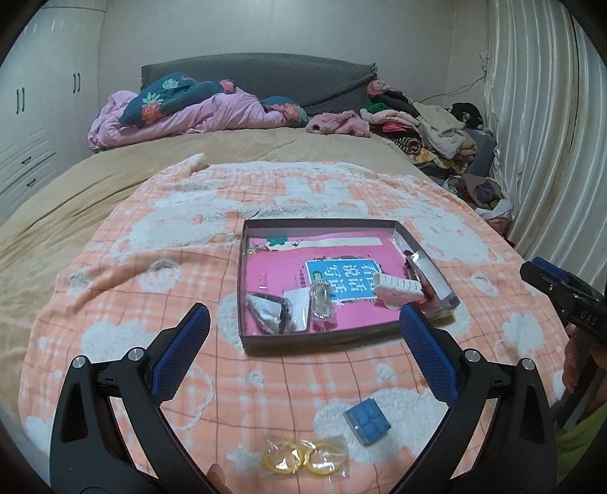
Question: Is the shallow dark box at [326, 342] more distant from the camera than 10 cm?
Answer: Yes

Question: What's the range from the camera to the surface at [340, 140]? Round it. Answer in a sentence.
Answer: The scene depth at the surface at [340, 140] is 122 cm.

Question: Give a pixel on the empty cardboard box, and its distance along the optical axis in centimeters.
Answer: The camera can't see the empty cardboard box from here.

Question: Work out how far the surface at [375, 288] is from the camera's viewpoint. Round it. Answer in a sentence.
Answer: The surface at [375, 288] has a depth from the camera of 30 cm.

